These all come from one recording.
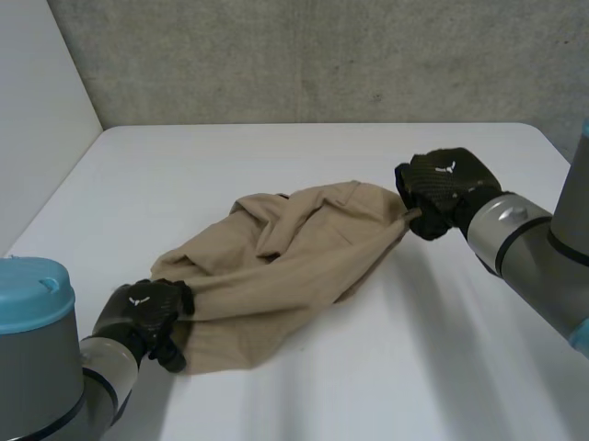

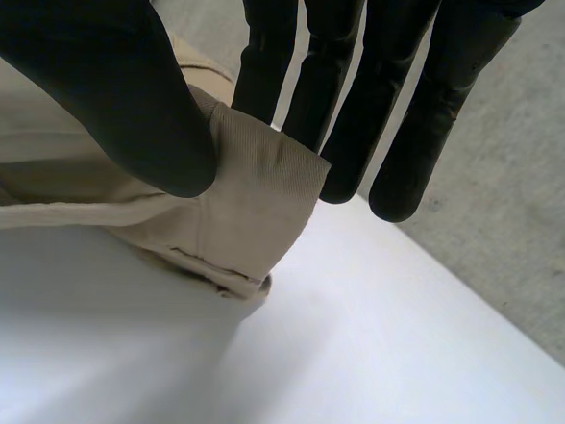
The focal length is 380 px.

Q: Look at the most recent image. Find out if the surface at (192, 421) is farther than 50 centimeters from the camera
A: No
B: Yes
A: A
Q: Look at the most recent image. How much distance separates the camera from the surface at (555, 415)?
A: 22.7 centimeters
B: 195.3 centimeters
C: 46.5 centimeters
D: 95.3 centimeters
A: C
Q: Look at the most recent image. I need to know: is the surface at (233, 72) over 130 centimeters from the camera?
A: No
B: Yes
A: A
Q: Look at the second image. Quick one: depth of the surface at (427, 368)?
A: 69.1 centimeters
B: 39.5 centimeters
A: B
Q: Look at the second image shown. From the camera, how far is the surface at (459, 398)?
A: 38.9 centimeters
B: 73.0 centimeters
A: A
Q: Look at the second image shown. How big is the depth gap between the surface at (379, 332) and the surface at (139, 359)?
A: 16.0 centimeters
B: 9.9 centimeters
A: A
